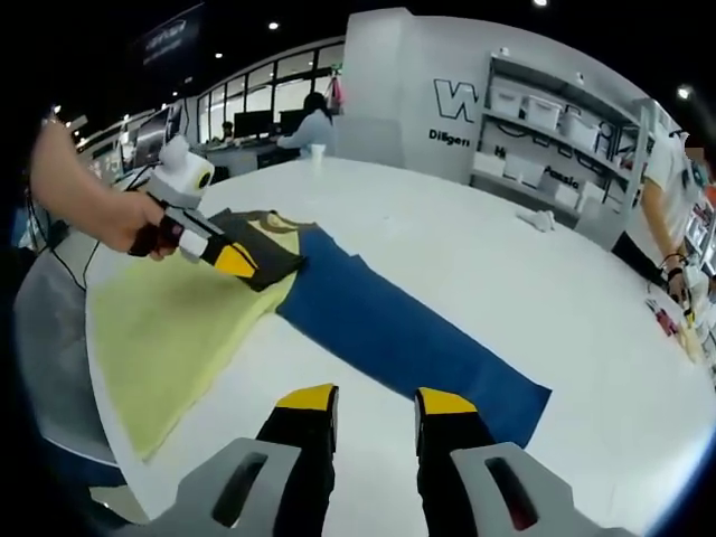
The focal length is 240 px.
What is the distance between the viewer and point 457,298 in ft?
0.994

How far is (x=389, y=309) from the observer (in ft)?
0.902

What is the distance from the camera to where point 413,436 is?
160 millimetres

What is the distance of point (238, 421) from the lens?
0.151 meters

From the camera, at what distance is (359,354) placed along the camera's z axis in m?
0.223

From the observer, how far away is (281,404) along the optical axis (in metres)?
0.081

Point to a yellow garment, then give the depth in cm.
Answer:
[168, 324], 21.3 cm

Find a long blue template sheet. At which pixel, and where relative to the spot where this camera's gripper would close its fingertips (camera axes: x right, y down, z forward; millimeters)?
(403, 336), offset (24, 4, 117)

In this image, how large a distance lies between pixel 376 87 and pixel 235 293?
283.2 centimetres

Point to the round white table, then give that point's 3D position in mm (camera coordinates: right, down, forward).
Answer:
(537, 269), at (340, -22, 396)

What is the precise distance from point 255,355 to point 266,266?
144 mm

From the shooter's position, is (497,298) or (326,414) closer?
(326,414)

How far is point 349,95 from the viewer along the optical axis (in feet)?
7.121

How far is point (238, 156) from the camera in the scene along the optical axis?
1966 millimetres

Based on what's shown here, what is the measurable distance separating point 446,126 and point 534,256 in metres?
2.320

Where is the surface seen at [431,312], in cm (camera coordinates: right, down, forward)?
(7.3, 3.9, 27.7)

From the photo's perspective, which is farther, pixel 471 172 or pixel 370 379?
pixel 471 172

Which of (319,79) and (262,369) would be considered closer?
(262,369)

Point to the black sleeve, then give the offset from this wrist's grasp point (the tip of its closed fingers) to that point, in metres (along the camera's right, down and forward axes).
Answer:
(263, 241), offset (-0.193, -0.121, 0.243)

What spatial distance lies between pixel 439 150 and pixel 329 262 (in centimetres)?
249.8

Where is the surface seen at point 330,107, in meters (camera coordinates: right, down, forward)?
(-0.452, -1.955, 2.150)
